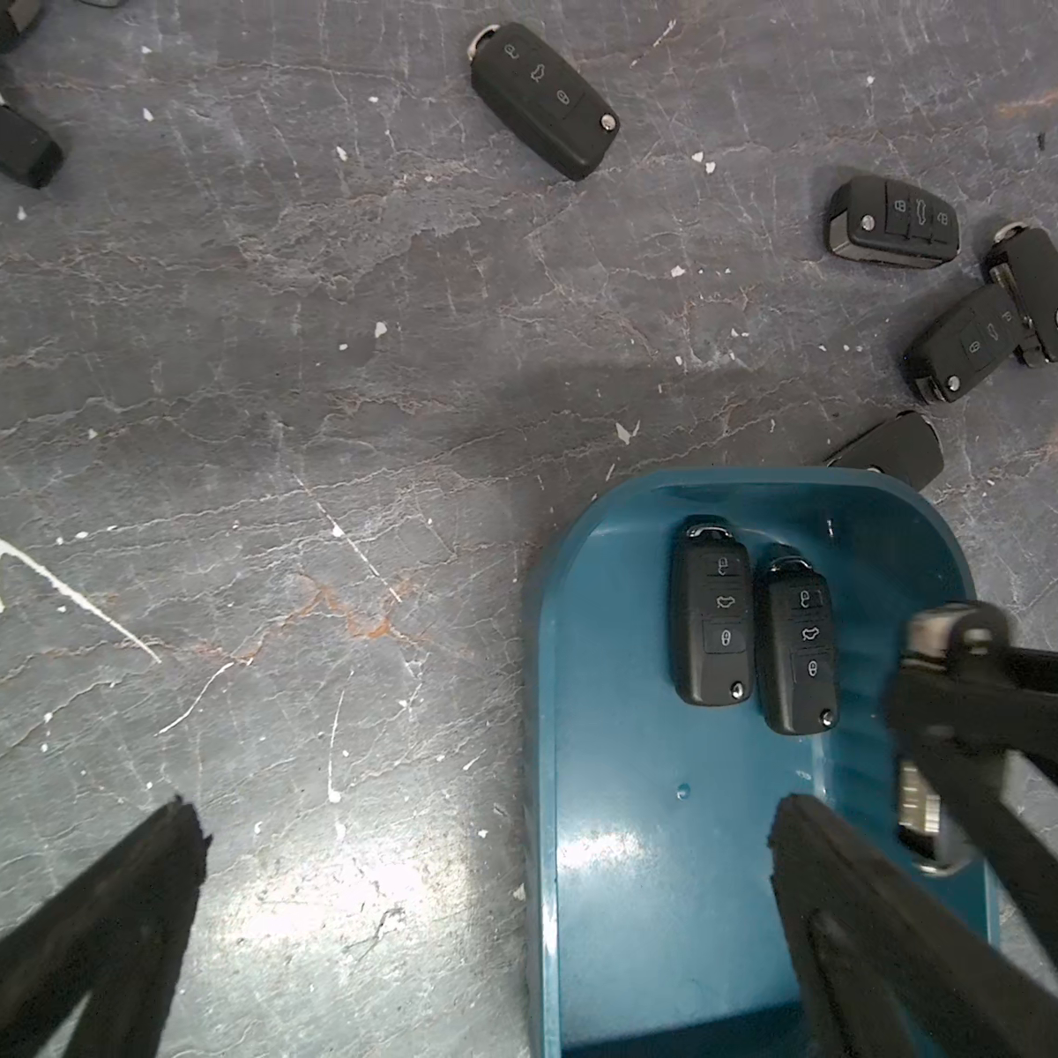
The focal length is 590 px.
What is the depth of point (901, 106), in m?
0.303
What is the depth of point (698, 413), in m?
0.268
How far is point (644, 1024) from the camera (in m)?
0.241
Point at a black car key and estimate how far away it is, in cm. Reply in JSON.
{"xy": [526, 82], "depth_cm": 24.2}
